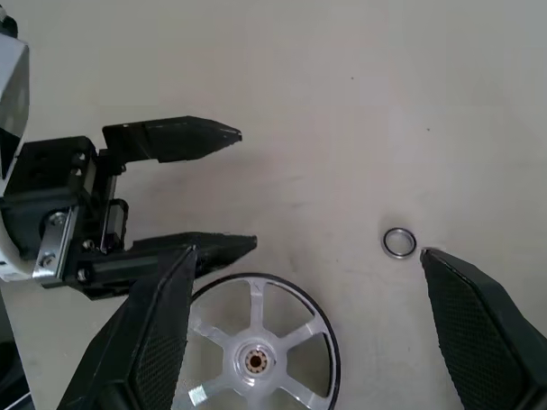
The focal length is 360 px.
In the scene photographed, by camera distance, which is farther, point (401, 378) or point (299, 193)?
point (299, 193)

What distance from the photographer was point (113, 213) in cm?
16.6

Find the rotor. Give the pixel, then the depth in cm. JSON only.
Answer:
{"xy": [255, 354], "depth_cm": 16.7}

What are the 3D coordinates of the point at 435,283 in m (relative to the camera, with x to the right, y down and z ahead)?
(0.043, 0.021, 0.093)

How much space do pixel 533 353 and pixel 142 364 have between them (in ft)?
0.233

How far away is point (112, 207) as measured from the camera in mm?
169

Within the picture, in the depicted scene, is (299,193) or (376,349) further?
(299,193)

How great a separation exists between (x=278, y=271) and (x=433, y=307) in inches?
4.46

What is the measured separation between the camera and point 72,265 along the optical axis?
135 mm

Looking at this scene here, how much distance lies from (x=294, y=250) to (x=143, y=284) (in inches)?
5.43

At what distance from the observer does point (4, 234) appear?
0.137 m

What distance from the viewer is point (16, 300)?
20.5 centimetres

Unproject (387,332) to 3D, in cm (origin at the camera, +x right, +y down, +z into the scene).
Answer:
(5.9, 6.6, 18.2)

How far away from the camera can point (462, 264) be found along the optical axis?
8.6cm

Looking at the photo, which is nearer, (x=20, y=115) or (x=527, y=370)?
(x=527, y=370)

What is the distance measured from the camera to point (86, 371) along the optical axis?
6.1 cm

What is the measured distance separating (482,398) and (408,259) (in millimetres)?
137

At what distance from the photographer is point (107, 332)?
6.8 cm
